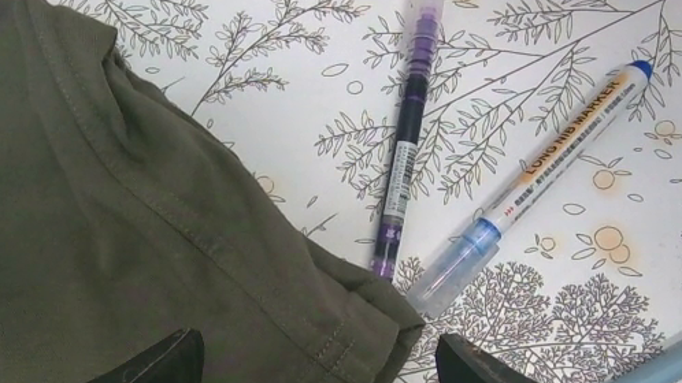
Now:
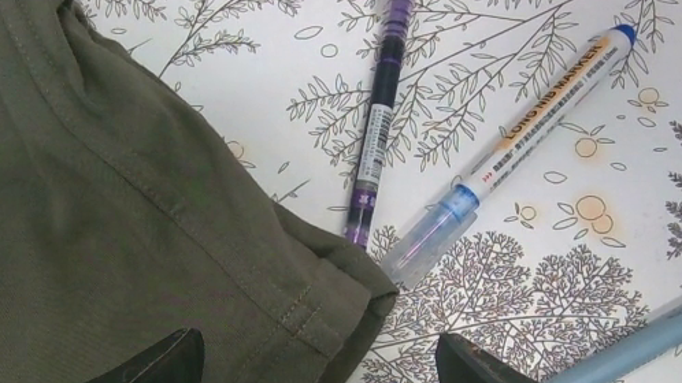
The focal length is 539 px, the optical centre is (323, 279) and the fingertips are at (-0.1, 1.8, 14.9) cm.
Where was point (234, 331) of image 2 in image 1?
[272, 366]
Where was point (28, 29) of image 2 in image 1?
[75, 81]
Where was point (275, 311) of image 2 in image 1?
[311, 347]
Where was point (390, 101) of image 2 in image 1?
[414, 138]
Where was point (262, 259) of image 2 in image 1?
[297, 297]
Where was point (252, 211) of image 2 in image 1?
[286, 250]
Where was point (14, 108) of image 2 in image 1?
[62, 156]
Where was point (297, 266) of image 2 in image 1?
[330, 303]
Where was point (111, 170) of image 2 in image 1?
[154, 214]
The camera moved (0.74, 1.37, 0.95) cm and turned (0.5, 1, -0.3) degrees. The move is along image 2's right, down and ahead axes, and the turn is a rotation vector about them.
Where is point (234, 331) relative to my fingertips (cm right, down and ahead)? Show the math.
In image 1: (272, 366)
Lens distortion: small
Corrected for the turn = (272, 366) rotated by (-0.5, -1, 0.3) degrees = (262, 371)
Shift in y = 371 − 331 = 40 px
Pixels from centre = 371 − 279 = 92 px
Depth = (focal length × move down − pixels from centre × move ahead) ÷ shift = (539 × 1.37 − 92 × 0.95) ÷ 40 = (738.43 − 87.4) ÷ 40 = 651.03 ÷ 40 = 16.3 cm
Right of the camera = (x − centre x) × depth ÷ focal length = (234 − 323) × 16.3 ÷ 539 = -2.7 cm
Down from the camera = (y − centre y) × depth ÷ focal length = (331 − 279) × 16.3 ÷ 539 = 1.6 cm
From the fingertips = (right, down, depth) − fingertips = (-2.7, 1.6, 16.3) − (-0.1, 1.8, 14.9) = (-2.6, -0.2, 1.4) cm
Would closing now pinch that exact spot? maybe
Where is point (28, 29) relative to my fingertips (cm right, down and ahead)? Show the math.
In image 1: (75, 81)
Lens distortion: small
Corrected for the turn = (75, 81) rotated by (-0.5, -1, 0.3) degrees = (65, 83)
Shift in y = 83 − 29 = 54 px
Pixels from centre = 83 − 279 = -196 px
Depth = (focal length × move down − pixels from centre × move ahead) ÷ shift = (539 × 1.37 − (-196) × 0.95) ÷ 54 = (738.43 − (-186.2)) ÷ 54 = 924.63 ÷ 54 = 17.1 cm
Right of the camera ≈ -9.5 cm
Down from the camera ≈ -8.1 cm
From the fingertips = (right, down, depth) − fingertips = (-9.5, -8.1, 17.1) − (-0.1, 1.8, 14.9) = (-9.4, -9.9, 2.2) cm
Would closing now pinch that exact spot? no
